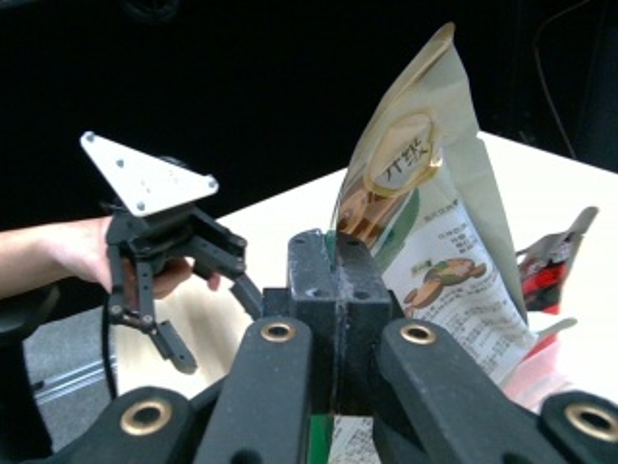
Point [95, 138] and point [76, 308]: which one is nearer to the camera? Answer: Should be point [95, 138].
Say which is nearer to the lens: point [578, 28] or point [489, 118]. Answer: Point [578, 28] is closest.
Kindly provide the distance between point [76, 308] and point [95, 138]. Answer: Best guess: 46.2in.
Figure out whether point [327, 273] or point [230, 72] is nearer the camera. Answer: It's point [327, 273].
